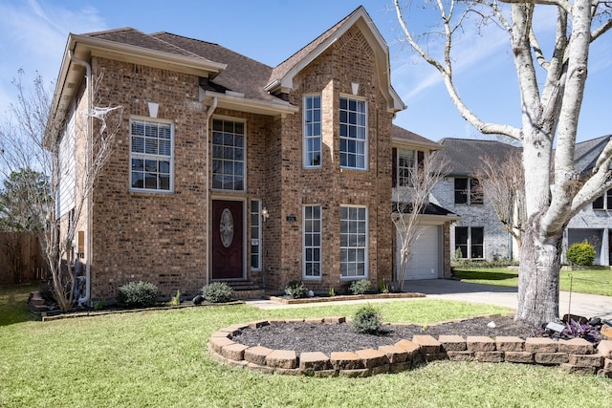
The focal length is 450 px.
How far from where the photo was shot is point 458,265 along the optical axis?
24.0 metres

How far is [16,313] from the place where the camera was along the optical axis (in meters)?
9.66

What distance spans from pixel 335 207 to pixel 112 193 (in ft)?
19.2

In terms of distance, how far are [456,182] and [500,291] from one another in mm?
11692

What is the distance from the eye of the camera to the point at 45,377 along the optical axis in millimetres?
5023

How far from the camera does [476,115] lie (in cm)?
795

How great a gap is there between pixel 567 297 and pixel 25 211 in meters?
14.6

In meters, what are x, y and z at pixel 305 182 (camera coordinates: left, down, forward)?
(0.01, -0.63, 13.04)

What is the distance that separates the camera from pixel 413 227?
14.2 metres

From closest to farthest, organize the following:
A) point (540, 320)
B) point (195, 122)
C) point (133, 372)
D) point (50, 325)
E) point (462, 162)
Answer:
1. point (133, 372)
2. point (540, 320)
3. point (50, 325)
4. point (195, 122)
5. point (462, 162)

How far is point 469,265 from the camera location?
24.5 m

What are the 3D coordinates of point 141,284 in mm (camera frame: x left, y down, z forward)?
(3667, 1786, 10047)

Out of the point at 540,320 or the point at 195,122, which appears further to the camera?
the point at 195,122

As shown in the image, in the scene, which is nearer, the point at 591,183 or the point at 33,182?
the point at 591,183

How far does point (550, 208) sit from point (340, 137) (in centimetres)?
755

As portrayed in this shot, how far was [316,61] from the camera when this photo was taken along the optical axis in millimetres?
13195

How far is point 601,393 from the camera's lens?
471 cm

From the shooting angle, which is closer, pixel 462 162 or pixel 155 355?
pixel 155 355

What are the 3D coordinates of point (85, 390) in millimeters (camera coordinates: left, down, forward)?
(2240, 1895, 4594)

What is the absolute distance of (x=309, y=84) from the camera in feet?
43.5

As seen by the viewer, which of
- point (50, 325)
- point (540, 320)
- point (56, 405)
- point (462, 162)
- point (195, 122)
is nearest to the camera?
point (56, 405)

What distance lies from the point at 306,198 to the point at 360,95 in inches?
140

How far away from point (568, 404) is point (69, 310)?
29.8 ft
